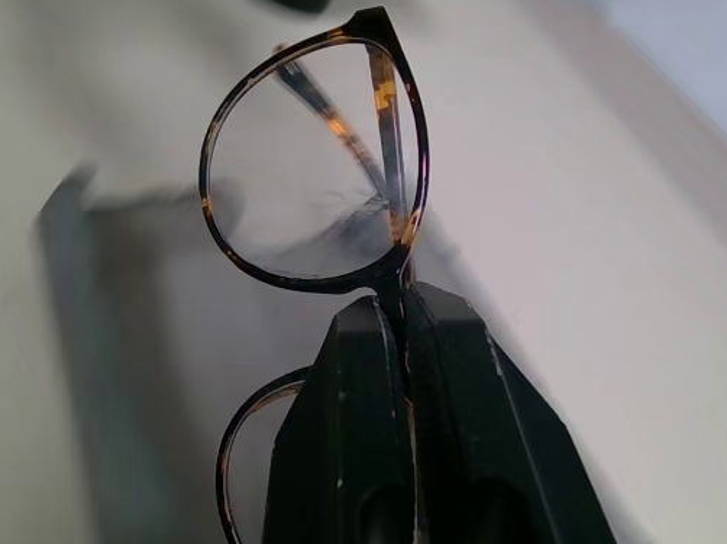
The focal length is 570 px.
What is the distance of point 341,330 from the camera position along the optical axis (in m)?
0.078

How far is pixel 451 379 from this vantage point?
0.222ft

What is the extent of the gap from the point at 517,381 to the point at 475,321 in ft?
0.036

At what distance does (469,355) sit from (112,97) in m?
0.172

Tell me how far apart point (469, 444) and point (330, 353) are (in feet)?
0.071

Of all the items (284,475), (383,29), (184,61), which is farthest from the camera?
(184,61)

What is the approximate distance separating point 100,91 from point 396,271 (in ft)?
0.488

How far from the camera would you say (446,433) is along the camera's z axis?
64 mm

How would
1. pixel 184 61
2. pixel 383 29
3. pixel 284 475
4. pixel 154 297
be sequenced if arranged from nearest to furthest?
pixel 284 475
pixel 383 29
pixel 154 297
pixel 184 61

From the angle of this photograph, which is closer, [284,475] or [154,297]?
[284,475]

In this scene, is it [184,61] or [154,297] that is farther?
[184,61]

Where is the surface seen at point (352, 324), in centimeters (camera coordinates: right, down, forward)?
(-0.1, 0.7, 8.0)

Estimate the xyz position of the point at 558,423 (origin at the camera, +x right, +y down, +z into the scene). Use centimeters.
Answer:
(2.2, 1.7, 6.6)

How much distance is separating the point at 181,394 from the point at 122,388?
14 millimetres

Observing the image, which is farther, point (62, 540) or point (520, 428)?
point (62, 540)

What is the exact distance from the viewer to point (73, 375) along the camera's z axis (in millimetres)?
127

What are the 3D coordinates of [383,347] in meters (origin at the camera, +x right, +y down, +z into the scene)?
(0.003, 0.010, 0.075)

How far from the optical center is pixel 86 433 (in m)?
0.120

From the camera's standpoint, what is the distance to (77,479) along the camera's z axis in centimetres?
11.4

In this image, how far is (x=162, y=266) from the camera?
0.509ft

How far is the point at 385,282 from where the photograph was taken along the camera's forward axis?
97mm

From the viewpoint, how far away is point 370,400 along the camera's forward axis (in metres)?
0.066
